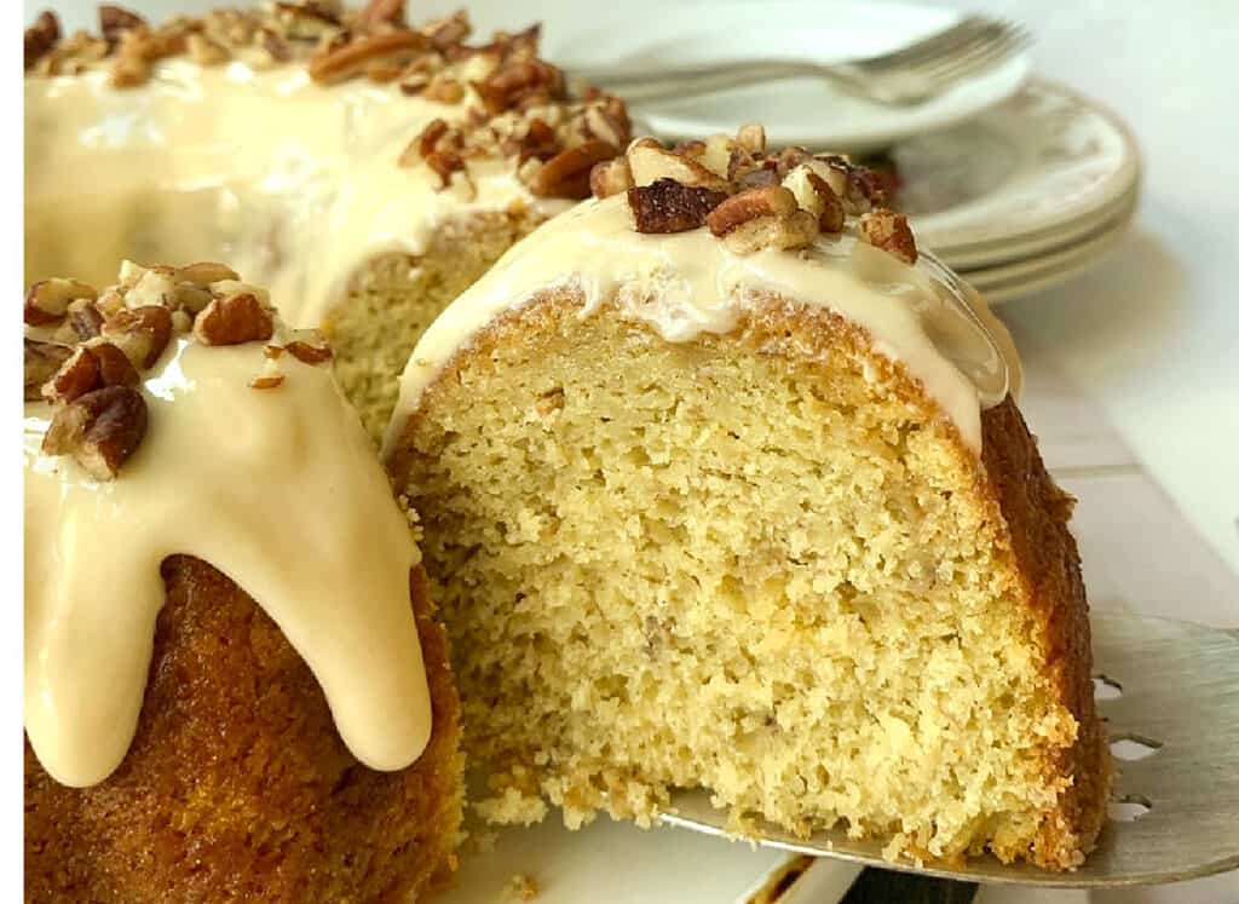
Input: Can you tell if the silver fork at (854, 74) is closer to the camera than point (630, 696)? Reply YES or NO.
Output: NO
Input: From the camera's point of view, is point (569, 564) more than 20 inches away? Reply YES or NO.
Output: NO
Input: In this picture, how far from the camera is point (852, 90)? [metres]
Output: The range from the camera to point (852, 90) is 0.601 metres.
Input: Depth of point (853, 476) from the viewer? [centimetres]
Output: From where the picture was taken, point (853, 476) is about 32.5 centimetres away.
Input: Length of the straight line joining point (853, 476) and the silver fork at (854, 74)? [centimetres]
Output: From point (853, 476) to the silver fork at (854, 74) it is 29.6 centimetres.
